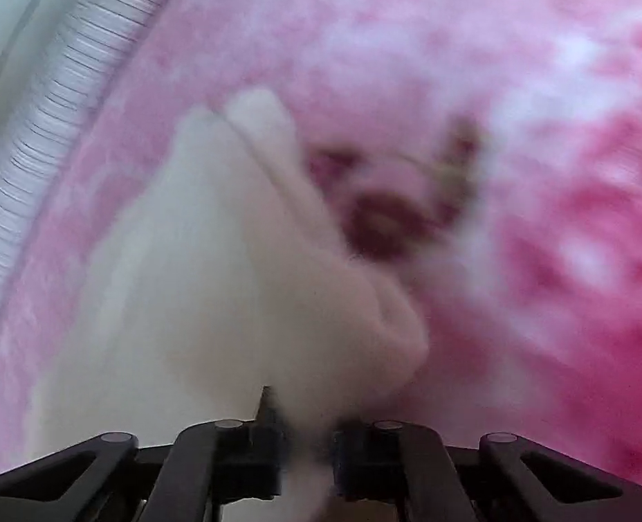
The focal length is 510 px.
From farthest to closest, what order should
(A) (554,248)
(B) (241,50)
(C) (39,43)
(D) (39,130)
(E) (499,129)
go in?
(C) (39,43) → (D) (39,130) → (B) (241,50) → (E) (499,129) → (A) (554,248)

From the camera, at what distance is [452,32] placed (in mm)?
202

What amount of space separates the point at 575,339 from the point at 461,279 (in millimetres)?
43

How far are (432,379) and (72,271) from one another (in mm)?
485

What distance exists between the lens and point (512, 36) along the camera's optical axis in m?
0.17

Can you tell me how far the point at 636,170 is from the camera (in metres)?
0.12

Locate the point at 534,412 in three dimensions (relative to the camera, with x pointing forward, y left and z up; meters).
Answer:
(0.126, -0.057, -0.040)

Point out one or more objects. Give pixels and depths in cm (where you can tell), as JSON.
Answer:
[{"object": "blanket", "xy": [552, 41], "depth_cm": 16.0}, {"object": "garment", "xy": [241, 284]}]

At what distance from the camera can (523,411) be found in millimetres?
128

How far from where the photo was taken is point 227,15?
438 millimetres

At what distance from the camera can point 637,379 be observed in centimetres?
11.0

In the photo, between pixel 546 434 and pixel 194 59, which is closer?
pixel 546 434

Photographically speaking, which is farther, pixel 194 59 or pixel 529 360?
pixel 194 59

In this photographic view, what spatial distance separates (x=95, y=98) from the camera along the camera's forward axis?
2.299 feet

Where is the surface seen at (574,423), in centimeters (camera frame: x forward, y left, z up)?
(11.8, -6.6, -4.1)

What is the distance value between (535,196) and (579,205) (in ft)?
0.05

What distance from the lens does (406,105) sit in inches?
8.16

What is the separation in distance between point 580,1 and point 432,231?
0.10 metres
